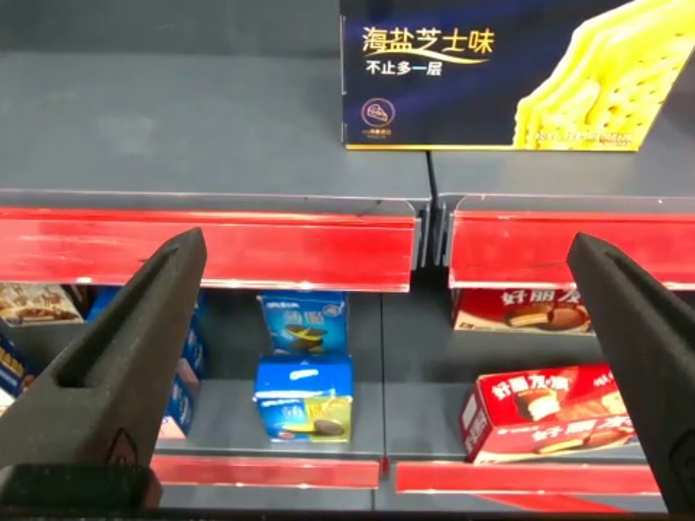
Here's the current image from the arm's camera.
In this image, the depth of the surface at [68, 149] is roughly twenty-six centimetres.
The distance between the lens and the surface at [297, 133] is twenty-six centimetres.
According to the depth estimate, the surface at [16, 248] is twenty-four centimetres from the camera.
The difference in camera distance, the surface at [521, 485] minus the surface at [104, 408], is forty-eight centimetres.
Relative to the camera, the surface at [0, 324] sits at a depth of sixty-one centimetres.
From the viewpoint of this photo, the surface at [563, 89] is twenty-two centimetres away.
